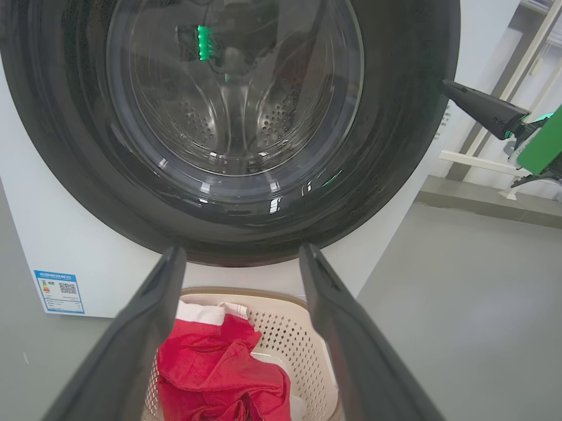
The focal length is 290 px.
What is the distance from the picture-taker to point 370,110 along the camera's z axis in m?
0.365

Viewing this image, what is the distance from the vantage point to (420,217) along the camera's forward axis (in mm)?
1344

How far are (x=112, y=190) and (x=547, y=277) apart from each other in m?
1.540

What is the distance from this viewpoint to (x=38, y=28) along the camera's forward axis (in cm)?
25.6

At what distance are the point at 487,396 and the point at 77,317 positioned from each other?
88.7 cm

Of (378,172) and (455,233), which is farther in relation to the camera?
(455,233)

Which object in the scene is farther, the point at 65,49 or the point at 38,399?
the point at 38,399

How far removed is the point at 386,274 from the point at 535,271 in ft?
2.459

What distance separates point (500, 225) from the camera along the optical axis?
4.974ft

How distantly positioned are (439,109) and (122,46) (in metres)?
0.376

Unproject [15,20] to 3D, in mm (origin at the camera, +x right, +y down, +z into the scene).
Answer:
(-250, -183, 244)

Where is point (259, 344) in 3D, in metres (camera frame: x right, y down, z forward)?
(-0.042, 0.275, 0.568)

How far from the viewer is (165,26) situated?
0.322 m

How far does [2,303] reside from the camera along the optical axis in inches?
19.64

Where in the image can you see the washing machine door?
(391, 147)

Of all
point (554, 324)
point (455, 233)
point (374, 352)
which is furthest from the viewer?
point (455, 233)

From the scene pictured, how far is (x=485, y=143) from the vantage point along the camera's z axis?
1684 mm

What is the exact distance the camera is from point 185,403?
0.394m
